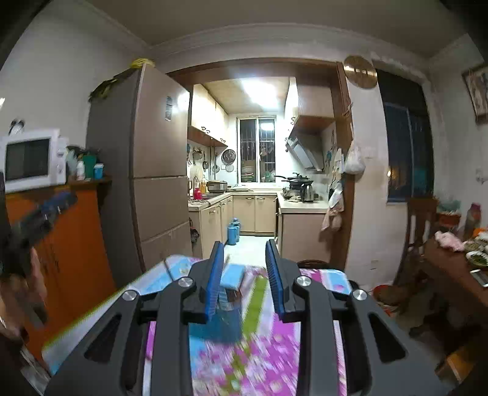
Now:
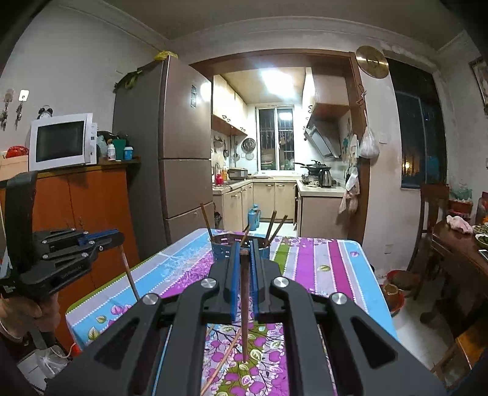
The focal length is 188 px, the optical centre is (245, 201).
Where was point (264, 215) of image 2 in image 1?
[244, 228]
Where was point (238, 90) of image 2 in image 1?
[219, 100]
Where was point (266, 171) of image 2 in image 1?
[246, 183]
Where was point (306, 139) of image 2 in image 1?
[287, 151]
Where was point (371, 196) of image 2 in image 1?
[355, 213]
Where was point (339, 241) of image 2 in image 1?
[322, 272]
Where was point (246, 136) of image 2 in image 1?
[226, 147]
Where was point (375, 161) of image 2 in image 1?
[360, 176]
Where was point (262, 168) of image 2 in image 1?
[242, 180]
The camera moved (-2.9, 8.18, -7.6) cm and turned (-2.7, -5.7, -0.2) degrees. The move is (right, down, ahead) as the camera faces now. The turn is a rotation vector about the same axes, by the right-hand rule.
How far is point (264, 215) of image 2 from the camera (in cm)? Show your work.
Same point in image 1: (244, 228)
Lens distortion: small
Without the rotation = (244, 228) rotated by (2.7, 5.7, 0.2) degrees = (263, 219)
Parallax in y = 219 - 215 = 4 px, too small to triangulate
Estimated depth: about 340.4 cm
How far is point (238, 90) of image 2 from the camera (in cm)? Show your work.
Same point in image 1: (219, 100)
Lens distortion: too large to triangulate
Estimated depth: about 274.2 cm
